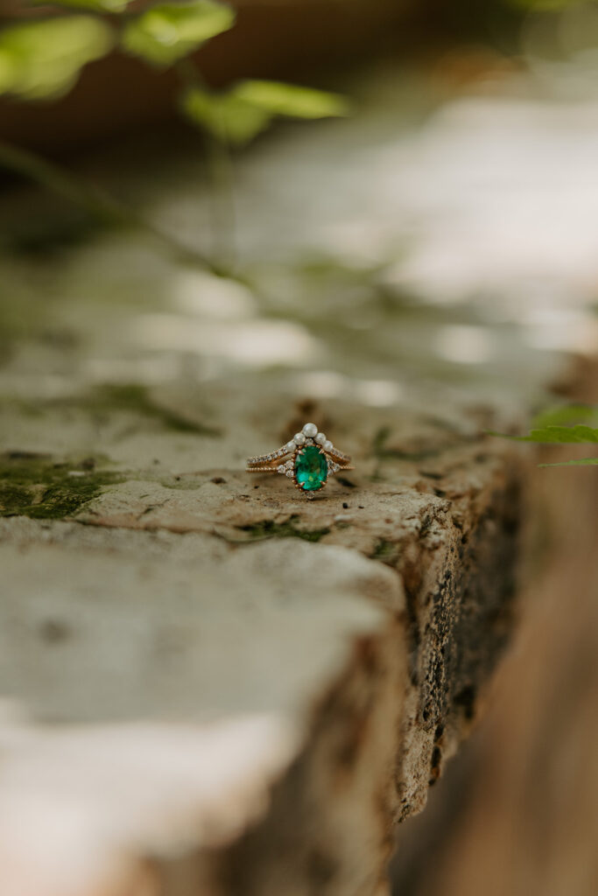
How far is the green leaf at (291,100) from me, looking through this camera? Give it in cm. Reply in plain English.
In camera coordinates, the green leaf at (291,100) has a depth of 27.0 centimeters.
How wide does the engagement ring measure? Give it in cm. Reply in plain English.
The span of the engagement ring from edge to edge is 2.0 centimeters.
Length of the straight line joining the engagement ring at (304,460) and the green leaf at (291,100)? Give it in cm. Reply in plain English.
The green leaf at (291,100) lies at a distance from the engagement ring at (304,460) of about 9.9 centimeters.
